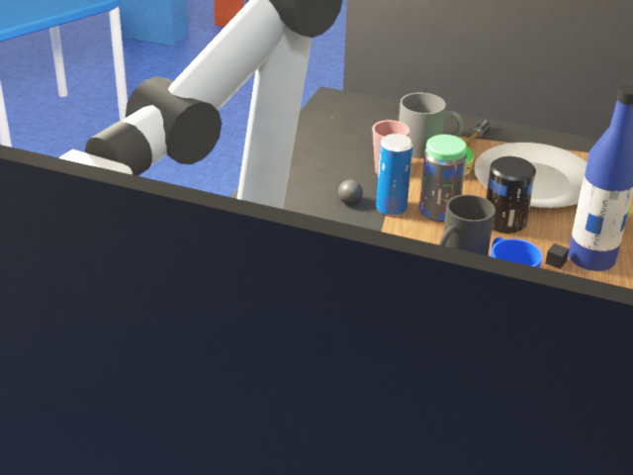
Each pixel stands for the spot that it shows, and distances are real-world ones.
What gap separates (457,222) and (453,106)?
2.481ft

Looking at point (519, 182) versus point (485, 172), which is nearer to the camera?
point (519, 182)

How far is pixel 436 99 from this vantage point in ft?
6.199

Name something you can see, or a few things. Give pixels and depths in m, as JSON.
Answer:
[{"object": "ball", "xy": [350, 192], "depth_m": 1.727}, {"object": "block", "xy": [557, 255], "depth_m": 1.609}]

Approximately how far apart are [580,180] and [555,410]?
104.5cm

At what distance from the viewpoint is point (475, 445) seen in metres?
0.894

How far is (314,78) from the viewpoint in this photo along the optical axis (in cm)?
348.5

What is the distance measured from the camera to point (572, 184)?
181.6 cm

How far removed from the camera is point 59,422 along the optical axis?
109.0 cm

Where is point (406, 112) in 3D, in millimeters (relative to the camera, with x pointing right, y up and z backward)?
(164, 226, -1845)

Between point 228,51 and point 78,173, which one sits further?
point 228,51

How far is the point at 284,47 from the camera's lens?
1.214 meters

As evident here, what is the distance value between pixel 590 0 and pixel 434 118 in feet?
1.473

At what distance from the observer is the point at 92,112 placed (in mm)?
3254

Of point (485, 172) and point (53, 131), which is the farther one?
point (53, 131)

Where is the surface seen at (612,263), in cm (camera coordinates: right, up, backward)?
(47.1, -4.2, -162.1)

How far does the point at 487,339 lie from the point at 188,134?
527 mm

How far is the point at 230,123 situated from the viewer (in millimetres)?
3219
